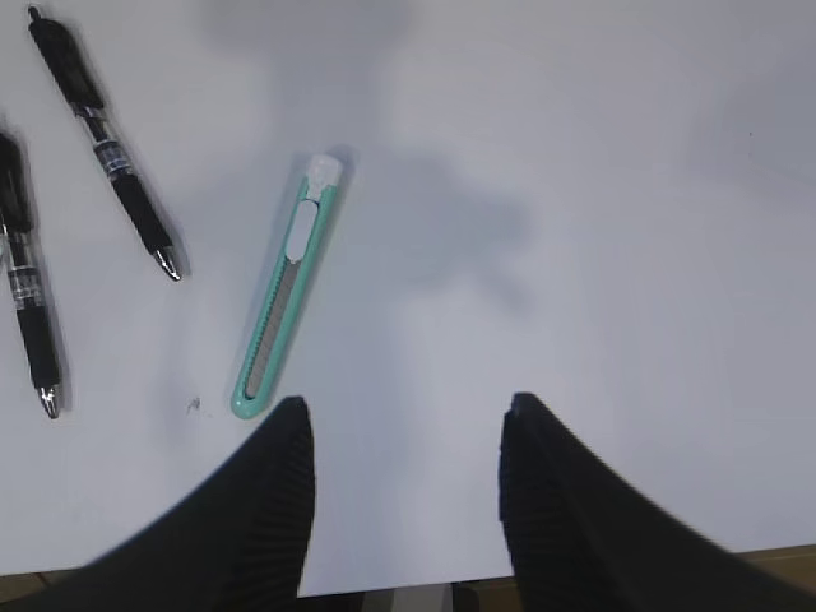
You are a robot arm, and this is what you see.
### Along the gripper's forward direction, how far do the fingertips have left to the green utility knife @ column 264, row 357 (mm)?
153

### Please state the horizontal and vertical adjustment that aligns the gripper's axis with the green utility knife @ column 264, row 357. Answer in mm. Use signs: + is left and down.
(+63, +79)

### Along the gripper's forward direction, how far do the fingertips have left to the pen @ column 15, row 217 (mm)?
191

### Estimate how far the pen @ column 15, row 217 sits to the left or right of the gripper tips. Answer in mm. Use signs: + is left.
+181

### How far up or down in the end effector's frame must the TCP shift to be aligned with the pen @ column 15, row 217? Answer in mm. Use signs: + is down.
+23

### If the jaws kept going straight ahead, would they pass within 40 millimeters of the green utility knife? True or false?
False.

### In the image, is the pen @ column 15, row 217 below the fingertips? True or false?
False.

